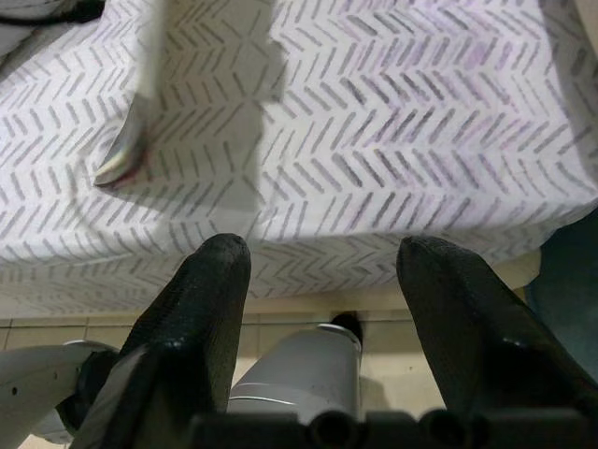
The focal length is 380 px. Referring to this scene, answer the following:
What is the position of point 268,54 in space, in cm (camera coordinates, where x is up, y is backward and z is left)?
(15.4, -34.8, 2.8)

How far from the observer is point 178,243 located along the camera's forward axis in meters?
0.324

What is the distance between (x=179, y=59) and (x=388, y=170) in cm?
23.0

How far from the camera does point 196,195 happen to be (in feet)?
1.056

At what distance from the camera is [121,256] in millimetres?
344

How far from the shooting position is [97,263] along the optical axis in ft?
1.183

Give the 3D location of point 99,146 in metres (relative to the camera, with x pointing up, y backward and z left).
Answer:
(0.070, -0.351, 0.186)

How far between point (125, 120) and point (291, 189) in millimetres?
178

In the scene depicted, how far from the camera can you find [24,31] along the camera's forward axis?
0.412m

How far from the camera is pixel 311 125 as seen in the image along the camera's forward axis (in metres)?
0.320

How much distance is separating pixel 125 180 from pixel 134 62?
12.9 cm

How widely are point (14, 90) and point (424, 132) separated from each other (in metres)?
0.414

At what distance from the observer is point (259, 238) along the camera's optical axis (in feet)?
1.037

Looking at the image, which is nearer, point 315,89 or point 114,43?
point 315,89

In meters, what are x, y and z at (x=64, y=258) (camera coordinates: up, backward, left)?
(-0.035, -0.354, 0.220)

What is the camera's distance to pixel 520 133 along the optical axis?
293 millimetres

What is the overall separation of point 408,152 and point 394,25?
122 mm

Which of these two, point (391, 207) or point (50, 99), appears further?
point (50, 99)

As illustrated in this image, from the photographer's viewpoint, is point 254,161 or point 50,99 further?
point 50,99

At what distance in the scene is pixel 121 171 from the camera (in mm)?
340

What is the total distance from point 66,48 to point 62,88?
55 millimetres
